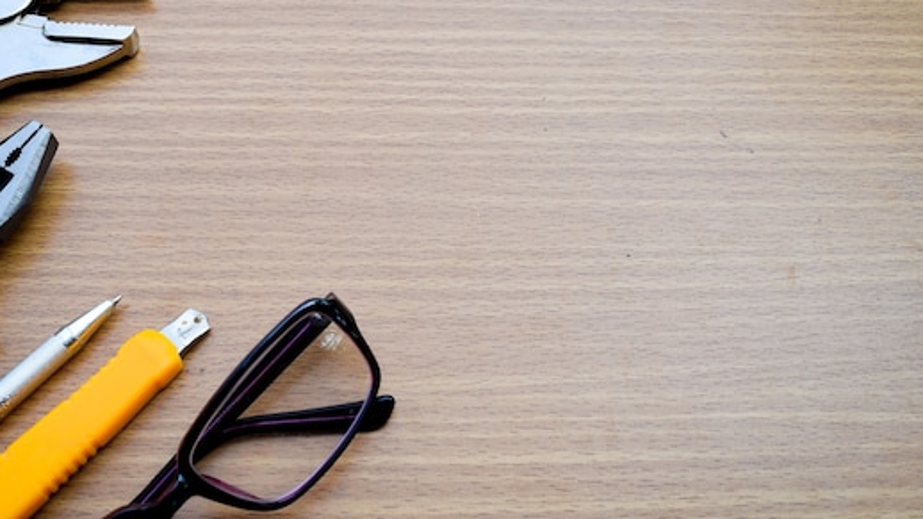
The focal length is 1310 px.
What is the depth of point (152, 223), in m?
0.359
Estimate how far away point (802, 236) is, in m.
0.367
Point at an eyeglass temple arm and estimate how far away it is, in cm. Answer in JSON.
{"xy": [302, 421], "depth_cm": 33.3}
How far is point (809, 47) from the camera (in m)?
0.402
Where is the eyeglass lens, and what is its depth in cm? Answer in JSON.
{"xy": [285, 411], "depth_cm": 33.8}
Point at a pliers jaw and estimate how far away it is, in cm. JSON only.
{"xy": [31, 54], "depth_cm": 37.5}
